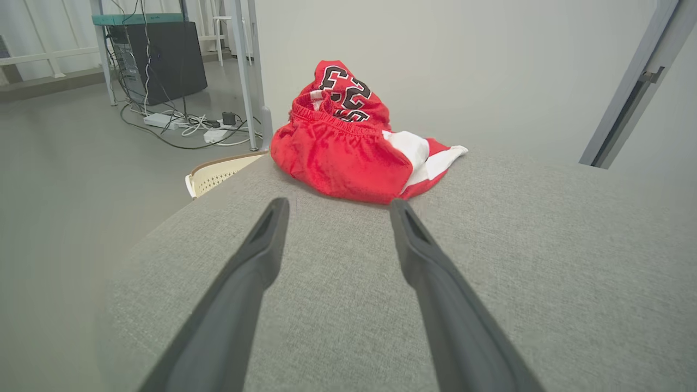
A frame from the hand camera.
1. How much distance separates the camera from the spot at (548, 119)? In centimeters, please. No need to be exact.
65 cm
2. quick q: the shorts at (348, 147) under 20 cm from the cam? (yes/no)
no
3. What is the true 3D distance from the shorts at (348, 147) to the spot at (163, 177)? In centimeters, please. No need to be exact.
115 cm
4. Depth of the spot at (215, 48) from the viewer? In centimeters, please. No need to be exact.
271 cm
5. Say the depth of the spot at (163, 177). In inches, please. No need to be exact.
45 in
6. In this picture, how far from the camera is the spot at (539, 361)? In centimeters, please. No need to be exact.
16 cm
